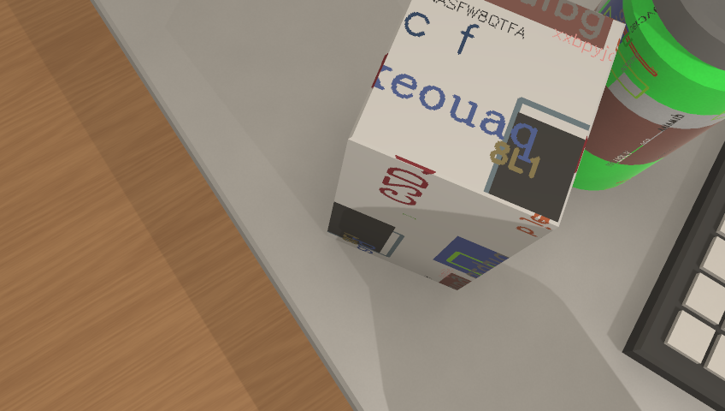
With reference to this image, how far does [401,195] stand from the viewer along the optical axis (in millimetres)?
219

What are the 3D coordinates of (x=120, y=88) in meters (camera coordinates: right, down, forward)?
(-0.391, -0.188, 1.142)

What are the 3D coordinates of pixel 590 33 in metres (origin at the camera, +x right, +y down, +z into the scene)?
(0.067, -0.050, 0.208)

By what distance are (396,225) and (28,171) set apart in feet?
3.262

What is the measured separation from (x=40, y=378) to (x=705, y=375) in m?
0.960

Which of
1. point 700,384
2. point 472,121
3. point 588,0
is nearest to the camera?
point 472,121

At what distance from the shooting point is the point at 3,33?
1.147 metres

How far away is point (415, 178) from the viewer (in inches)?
7.89

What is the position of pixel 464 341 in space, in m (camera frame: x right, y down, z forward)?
(0.044, 0.058, 0.305)

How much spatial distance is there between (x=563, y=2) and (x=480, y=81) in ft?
0.123

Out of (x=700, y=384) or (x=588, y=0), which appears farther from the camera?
(x=588, y=0)

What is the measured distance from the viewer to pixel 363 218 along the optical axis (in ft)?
0.856

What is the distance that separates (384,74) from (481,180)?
0.040 m

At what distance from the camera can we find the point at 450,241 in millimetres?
244

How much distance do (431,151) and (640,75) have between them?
8.5 cm

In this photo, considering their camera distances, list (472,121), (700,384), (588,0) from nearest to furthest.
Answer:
1. (472,121)
2. (700,384)
3. (588,0)

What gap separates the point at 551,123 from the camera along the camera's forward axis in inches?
7.83

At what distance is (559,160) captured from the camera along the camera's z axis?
7.73 inches

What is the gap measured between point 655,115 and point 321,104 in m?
0.146

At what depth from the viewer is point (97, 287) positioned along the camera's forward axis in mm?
1059

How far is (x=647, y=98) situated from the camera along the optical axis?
23.6cm

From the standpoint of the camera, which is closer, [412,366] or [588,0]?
[412,366]

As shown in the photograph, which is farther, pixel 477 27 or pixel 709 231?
pixel 709 231
